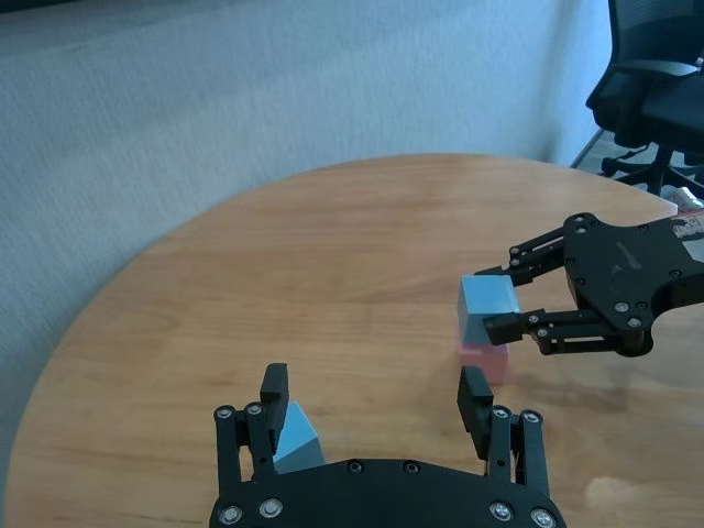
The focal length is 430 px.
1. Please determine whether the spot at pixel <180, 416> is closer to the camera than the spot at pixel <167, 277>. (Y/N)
Y.
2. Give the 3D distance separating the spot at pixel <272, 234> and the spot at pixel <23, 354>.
About 275 millimeters.
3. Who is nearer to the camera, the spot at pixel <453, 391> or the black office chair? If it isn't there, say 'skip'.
The spot at pixel <453, 391>.
